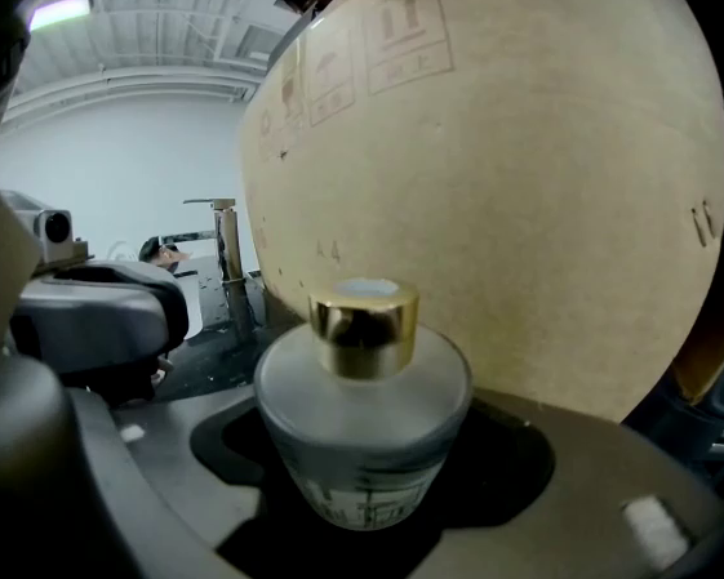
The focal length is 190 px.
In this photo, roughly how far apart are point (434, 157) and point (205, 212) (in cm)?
254.6

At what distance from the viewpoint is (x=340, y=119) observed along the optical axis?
0.10 meters

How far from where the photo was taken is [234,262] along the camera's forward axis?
0.35 meters

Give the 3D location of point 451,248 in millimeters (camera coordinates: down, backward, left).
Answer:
(-21, -92, -45)

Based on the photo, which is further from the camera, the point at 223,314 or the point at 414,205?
the point at 223,314

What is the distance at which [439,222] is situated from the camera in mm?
91

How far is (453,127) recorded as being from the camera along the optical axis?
6.7cm

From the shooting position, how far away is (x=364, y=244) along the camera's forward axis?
0.13 metres

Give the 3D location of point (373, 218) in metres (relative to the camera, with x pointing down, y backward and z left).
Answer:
(-0.045, -0.118, -0.007)

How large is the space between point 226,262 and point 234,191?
2234mm

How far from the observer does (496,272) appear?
0.263 ft

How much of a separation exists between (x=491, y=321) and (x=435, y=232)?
5.5 cm

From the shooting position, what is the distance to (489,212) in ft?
0.24

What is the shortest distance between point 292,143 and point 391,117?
10.9cm

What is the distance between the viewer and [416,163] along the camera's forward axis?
0.283 feet

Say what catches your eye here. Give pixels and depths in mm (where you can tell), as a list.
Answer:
- big cardboard box [494, 195]: 69 mm
- gold cap [362, 324]
- frosted glass bottle [362, 426]

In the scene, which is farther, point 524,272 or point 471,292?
point 471,292

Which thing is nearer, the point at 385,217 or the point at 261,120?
the point at 385,217
